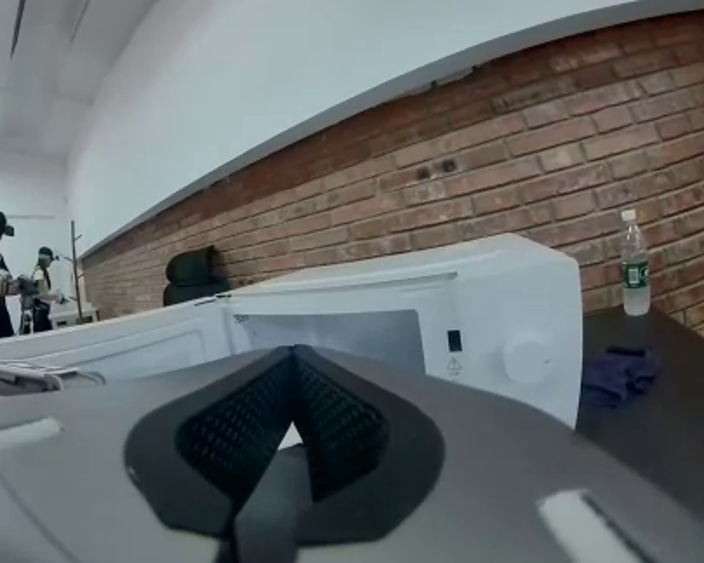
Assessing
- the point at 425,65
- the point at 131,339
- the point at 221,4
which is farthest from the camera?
the point at 221,4

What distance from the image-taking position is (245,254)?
104.8 centimetres

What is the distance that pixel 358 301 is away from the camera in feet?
0.972

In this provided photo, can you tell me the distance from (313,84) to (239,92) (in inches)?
13.59

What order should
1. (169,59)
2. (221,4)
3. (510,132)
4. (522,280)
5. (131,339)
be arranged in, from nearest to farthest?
(522,280), (131,339), (510,132), (221,4), (169,59)

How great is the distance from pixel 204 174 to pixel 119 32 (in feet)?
6.881

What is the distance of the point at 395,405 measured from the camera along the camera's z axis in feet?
0.257

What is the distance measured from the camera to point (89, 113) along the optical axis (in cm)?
168.0

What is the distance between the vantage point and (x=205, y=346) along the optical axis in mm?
355

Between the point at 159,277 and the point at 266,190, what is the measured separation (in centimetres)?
114.2

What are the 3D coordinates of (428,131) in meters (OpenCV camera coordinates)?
(0.228, -0.403, 0.652)

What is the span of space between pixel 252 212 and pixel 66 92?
125.37 inches

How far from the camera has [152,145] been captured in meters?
1.058

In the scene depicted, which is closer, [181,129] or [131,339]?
[131,339]

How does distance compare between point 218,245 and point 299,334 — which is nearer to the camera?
point 299,334

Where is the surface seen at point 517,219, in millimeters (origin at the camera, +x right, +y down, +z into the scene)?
(425, -138, 625)

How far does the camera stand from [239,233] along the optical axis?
1.044 meters

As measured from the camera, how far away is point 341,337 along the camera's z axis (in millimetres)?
638

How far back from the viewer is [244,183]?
3.193ft

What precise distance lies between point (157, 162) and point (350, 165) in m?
1.102

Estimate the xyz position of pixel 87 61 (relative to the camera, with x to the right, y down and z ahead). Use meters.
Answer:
(-2.476, -1.988, 1.124)

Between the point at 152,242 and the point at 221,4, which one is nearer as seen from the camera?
the point at 221,4

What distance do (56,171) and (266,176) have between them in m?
4.536
